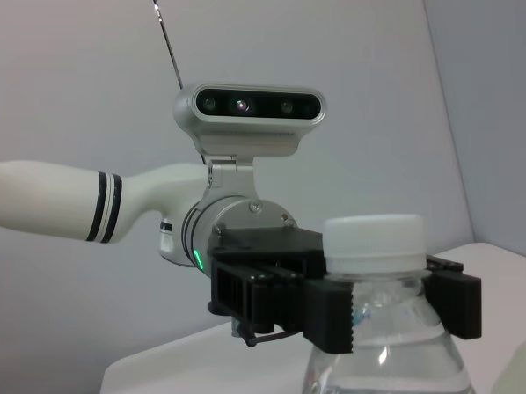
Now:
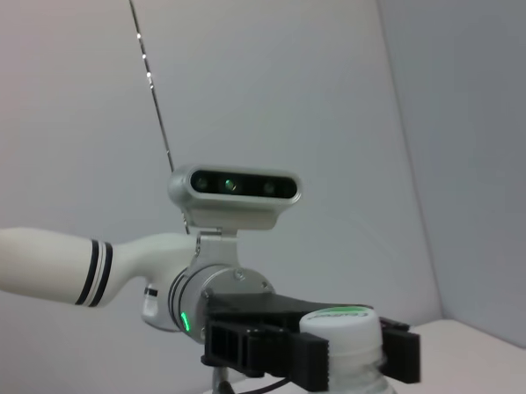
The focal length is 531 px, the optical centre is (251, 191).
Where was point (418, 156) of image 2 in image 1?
[450, 69]
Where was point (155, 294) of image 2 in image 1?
[170, 228]
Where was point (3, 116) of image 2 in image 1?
[2, 45]
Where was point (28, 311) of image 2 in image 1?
[48, 247]
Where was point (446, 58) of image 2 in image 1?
out of view
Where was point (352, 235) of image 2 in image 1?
[378, 159]
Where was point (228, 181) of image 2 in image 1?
[240, 101]
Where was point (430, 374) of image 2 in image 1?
hidden
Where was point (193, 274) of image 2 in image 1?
[206, 208]
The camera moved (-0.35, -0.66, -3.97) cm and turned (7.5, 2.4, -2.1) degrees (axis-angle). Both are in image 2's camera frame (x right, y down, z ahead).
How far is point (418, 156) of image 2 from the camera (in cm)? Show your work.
In image 1: (450, 69)
Lens distortion: small
With the camera's turn undone = (450, 69) rotated by (-7.5, -2.4, 2.1) degrees = (424, 148)
Disparity in y = 148 - 156 = -8 px, too small to triangulate
Depth by eye ~ 83.5 cm
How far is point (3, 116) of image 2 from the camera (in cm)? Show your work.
In image 1: (2, 45)
Lens distortion: small
With the camera's turn undone = (2, 45) rotated by (-7.5, -2.4, 2.1) degrees = (-14, 106)
Disparity in x = -14 - 3 = -17 px
Pixels from centre = -14 - 251 = -265 px
Depth = (focal length * move right - pixels from centre * move ahead) / disparity = (531 * (-0.35) - (-265) * (-3.97)) / (-17) = (-185.85 - 1052.05) / (-17) = -1237.9 / (-17) = 72.8 cm
